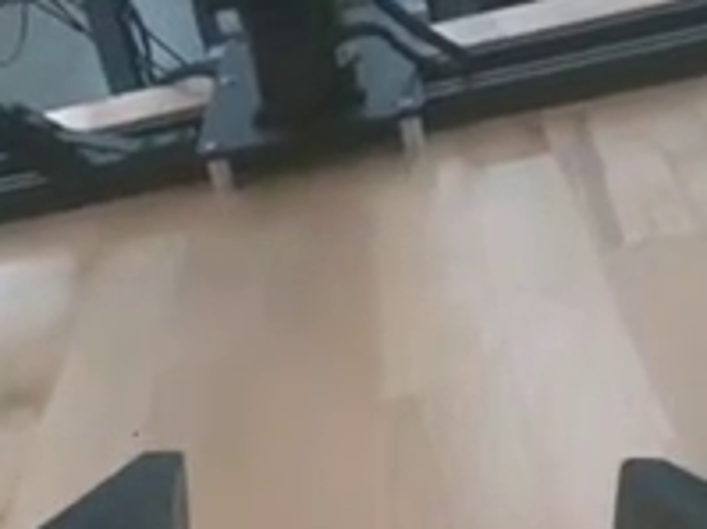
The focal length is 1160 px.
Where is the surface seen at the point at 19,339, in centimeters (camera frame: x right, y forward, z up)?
(-16.0, 54.3, -3.6)

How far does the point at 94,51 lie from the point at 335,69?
161.7 centimetres

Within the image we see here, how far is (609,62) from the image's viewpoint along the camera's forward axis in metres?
0.645

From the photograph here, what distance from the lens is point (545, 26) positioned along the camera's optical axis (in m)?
0.753

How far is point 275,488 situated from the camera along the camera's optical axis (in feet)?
1.310

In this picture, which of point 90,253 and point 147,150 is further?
point 147,150

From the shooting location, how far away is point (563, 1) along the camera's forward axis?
2.583 ft

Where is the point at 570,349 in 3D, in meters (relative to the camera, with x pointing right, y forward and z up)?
(0.081, 0.437, -0.032)

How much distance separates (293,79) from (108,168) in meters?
0.119

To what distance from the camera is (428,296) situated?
0.495 meters

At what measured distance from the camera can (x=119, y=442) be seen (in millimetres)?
446

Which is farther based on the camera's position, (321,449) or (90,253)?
(90,253)

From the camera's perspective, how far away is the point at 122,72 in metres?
2.040

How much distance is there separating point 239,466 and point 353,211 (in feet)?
0.681

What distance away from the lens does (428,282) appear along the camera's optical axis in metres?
0.505

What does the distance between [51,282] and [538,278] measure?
257 mm

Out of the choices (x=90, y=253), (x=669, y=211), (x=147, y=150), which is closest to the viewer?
(x=669, y=211)

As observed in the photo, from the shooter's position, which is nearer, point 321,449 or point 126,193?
point 321,449

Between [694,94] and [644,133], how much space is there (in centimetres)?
4.9

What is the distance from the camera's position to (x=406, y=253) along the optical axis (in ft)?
1.752

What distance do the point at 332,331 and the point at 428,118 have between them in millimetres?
207

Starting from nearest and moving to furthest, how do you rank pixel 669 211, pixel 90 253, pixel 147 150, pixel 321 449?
pixel 321 449, pixel 669 211, pixel 90 253, pixel 147 150

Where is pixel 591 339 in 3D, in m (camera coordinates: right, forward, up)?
(0.090, 0.438, -0.028)
